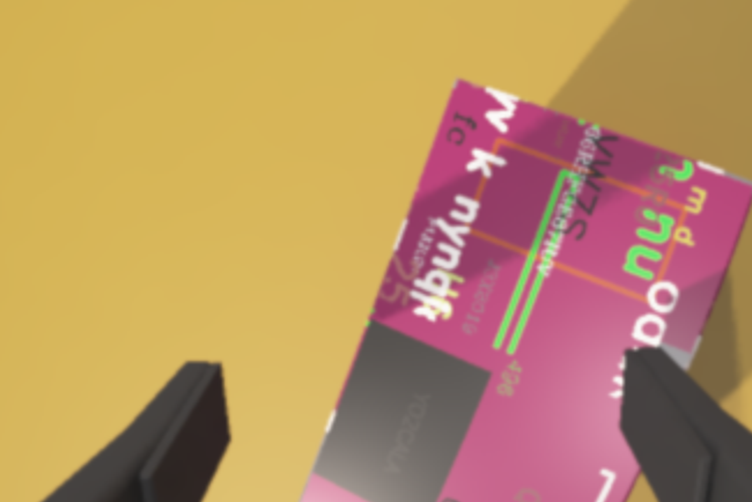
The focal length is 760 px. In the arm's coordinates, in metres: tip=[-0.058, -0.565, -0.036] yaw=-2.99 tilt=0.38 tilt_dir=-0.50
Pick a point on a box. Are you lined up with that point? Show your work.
Box: at (512, 364)
Where the gripper would land: (455, 377)
Gap right in the image ≈ 0.012 m
Gap up in the image ≈ 0.002 m
Image right, in the arm's axes = (cos(yaw), sin(yaw)) = (cos(-2.99), sin(-2.99)) = (-0.989, -0.151)
Image up, in the arm's axes = (-sin(yaw), cos(yaw)) = (0.151, -0.989)
Move = gap right × image right + gap up × image up = 0.012 × (-0.989, -0.151) + 0.002 × (0.151, -0.989) = (-0.012, -0.004) m
Goal = tip + move = (-0.058, -0.565) + (-0.012, -0.004) = (-0.070, -0.569) m
Distance to move = √((-0.012)² + (-0.004)²) = 0.013 m
Lined up (within 0.02 m)? 0.013 < 0.02, so yes
